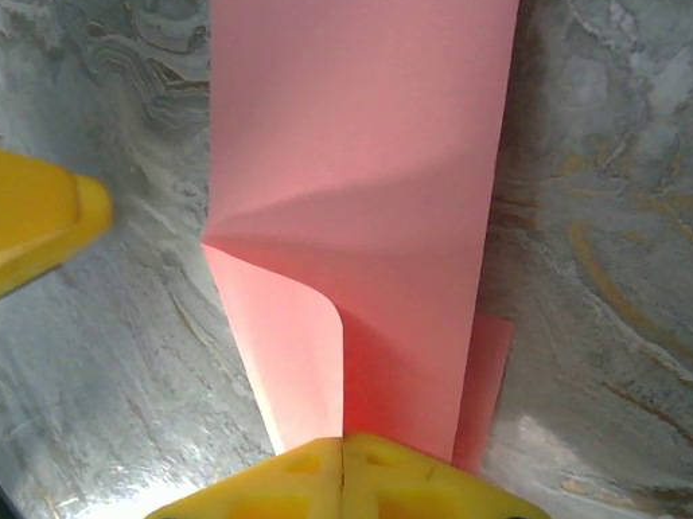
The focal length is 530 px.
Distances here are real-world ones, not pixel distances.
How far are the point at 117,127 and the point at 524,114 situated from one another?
15.4 cm

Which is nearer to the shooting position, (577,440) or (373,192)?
(577,440)

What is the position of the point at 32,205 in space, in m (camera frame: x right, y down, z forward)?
(-0.077, -0.013, 0.127)

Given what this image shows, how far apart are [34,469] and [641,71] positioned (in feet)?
1.114

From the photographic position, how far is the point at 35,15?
9.02 inches

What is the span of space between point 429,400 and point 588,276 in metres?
0.045

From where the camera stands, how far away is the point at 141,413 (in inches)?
8.07

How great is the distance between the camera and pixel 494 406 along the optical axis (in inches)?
4.34

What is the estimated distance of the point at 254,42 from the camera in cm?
14.4

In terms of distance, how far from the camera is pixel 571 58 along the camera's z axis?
0.094 m

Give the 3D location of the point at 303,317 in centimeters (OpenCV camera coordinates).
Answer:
(-1.2, 1.6, 14.0)

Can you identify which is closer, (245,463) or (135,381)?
(245,463)

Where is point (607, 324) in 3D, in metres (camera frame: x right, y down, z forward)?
(0.047, 0.012, 0.095)

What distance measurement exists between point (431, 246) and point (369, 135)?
0.030m

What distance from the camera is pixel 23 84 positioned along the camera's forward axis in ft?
0.805

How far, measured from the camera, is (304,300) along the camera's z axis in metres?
0.139

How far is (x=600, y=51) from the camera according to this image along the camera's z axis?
0.091 metres

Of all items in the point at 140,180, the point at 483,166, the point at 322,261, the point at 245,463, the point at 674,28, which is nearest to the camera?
the point at 674,28

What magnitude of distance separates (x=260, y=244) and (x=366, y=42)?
0.062m

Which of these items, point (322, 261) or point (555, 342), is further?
point (322, 261)

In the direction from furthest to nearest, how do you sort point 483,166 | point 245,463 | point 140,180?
point 140,180
point 245,463
point 483,166

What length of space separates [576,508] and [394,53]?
3.98 inches

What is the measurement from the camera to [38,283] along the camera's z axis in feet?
0.844
